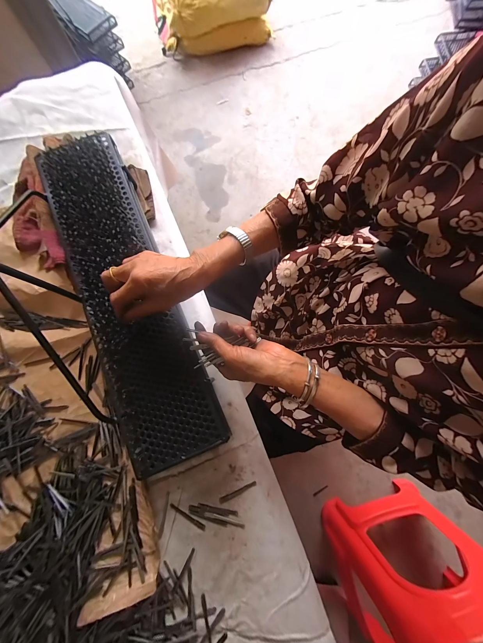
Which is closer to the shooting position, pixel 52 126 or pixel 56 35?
pixel 52 126

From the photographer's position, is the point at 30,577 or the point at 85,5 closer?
the point at 30,577

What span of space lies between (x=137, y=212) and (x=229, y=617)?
0.685 metres

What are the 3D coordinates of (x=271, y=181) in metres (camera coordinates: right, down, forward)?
(0.161, -0.748, 1.259)

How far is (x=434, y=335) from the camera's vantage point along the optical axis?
0.223 metres

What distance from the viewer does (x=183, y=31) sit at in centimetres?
135.6

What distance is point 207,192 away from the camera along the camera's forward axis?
1299 mm

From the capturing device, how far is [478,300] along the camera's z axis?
0.553 feet

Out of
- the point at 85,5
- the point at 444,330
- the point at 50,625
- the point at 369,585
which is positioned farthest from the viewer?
the point at 85,5

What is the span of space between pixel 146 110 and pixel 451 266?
1801mm

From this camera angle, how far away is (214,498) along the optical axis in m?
0.402

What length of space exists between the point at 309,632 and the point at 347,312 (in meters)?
0.491

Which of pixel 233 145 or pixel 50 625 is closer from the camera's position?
pixel 50 625

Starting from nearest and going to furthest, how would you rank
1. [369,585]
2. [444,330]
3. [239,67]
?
1. [444,330]
2. [369,585]
3. [239,67]

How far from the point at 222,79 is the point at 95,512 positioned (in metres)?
2.080

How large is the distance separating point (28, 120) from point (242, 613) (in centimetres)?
107.3

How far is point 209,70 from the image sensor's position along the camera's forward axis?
144.2 centimetres

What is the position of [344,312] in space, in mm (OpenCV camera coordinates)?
(141, -13, 323)

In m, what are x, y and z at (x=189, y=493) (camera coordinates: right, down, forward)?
(-0.088, 0.295, 0.405)

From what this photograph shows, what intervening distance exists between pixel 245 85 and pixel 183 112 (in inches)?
16.72

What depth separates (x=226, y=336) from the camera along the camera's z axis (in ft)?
1.164

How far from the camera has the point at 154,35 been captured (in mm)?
1567

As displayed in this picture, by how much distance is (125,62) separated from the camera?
1279 millimetres
